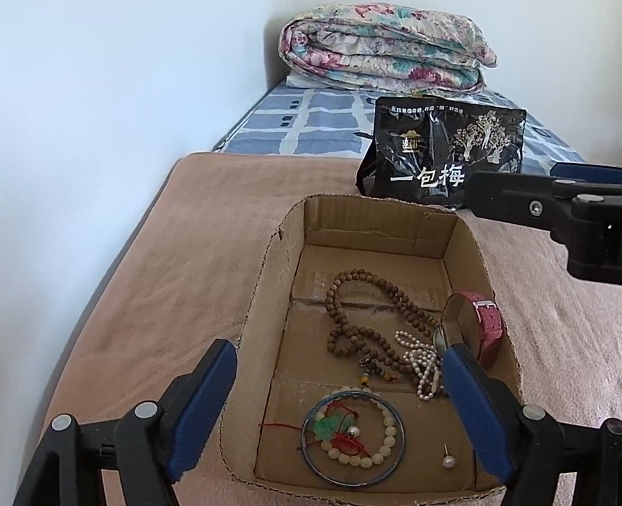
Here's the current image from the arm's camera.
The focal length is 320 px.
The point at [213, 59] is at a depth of 558 mm.
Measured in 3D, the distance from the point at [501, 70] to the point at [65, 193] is 1773 mm.
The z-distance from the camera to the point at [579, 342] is 237 mm.
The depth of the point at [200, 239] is 362 mm.
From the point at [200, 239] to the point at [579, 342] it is 439 mm.
